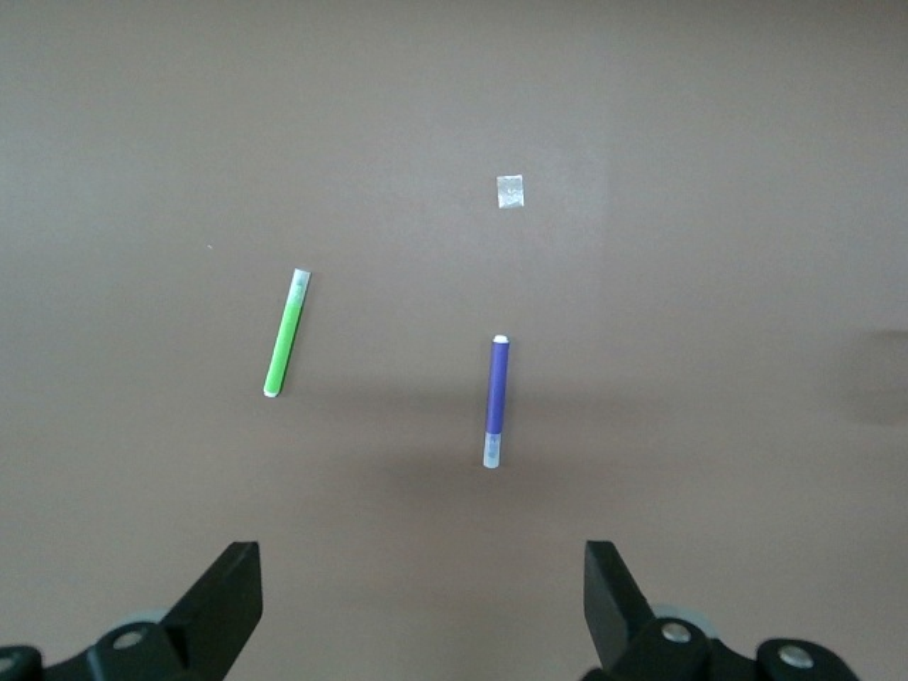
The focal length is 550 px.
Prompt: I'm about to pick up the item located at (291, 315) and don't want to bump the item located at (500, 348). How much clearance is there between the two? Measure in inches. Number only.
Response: 7.4

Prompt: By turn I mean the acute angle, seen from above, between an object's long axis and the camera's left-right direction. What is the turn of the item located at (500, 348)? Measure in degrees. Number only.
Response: 86

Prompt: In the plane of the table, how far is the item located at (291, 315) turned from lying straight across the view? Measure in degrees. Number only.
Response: 74

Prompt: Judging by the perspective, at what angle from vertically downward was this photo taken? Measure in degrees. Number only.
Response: 7

